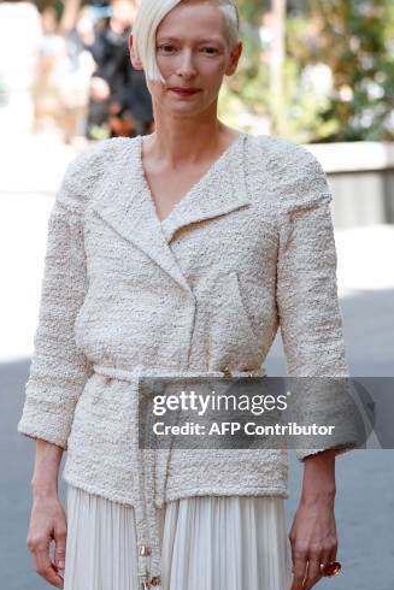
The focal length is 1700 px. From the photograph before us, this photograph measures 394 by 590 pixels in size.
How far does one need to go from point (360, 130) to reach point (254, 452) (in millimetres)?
16098

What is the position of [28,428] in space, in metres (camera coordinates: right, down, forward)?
(-0.29, 0.23, 2.93)

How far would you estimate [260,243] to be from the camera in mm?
2752

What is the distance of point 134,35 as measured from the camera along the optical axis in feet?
9.18

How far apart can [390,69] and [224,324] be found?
16354 millimetres

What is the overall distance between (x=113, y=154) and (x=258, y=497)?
0.63 meters

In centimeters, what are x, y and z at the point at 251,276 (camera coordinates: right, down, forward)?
(9, -3, 275)

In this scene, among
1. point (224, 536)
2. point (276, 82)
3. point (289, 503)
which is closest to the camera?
point (224, 536)

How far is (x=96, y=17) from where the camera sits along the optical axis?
2191 centimetres

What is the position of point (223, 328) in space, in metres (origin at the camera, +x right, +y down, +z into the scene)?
(0.04, 0.05, 2.72)

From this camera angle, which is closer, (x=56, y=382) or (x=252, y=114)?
(x=56, y=382)

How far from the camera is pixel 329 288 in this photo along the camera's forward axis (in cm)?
282

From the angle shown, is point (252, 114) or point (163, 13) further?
point (252, 114)

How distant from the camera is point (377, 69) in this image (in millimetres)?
18948

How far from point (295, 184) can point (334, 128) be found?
588 inches

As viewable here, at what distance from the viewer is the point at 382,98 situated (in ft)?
62.0

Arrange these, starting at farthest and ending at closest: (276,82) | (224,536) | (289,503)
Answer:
(276,82) → (289,503) → (224,536)

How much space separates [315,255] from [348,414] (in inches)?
10.8

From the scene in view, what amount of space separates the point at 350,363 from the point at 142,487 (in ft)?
22.3

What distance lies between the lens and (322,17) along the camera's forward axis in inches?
745

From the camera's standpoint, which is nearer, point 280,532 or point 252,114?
point 280,532

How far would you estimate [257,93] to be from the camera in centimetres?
1739

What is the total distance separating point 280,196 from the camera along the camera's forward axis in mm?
2771
